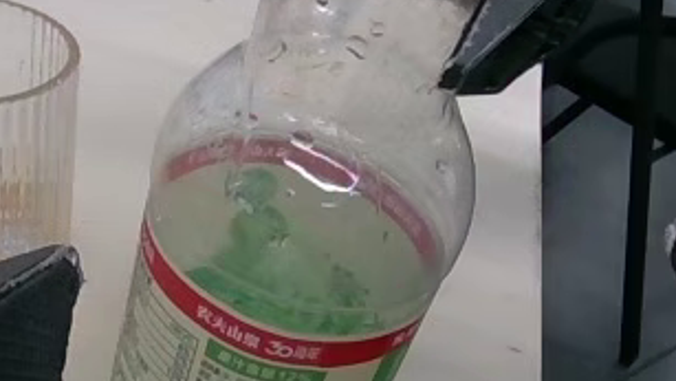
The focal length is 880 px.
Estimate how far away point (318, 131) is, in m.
0.151
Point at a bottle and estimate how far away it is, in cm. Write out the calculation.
Pixel: (307, 216)
Edge pixels: (169, 117), (466, 228)
Size in the image = sqrt((466 - 169)^2 + (228 - 117)^2) = 317 px
Physical size ≈ 6.0 cm
Distance = focal length * physical size / size in the image = 880 * 6.0 / 317 = 16.7 cm
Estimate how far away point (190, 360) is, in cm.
16.9
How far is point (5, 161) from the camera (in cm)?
23.1
